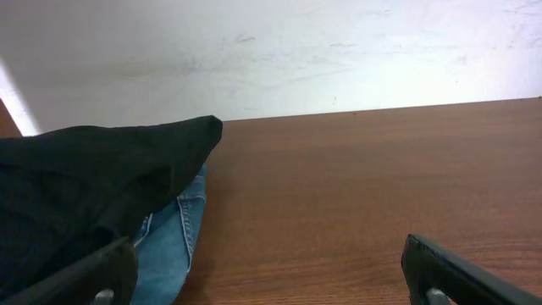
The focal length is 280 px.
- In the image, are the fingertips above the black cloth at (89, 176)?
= no
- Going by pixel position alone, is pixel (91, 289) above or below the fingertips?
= below
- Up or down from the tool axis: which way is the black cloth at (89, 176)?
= down
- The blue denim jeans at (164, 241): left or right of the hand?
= left
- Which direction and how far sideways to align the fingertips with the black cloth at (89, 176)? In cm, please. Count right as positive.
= -16.5
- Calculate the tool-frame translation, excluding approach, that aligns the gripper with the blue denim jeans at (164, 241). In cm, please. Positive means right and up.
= (-10.9, -13.1)
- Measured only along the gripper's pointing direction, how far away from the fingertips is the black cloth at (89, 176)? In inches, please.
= 5.6
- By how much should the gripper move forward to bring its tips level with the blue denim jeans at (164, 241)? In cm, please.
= 14.0
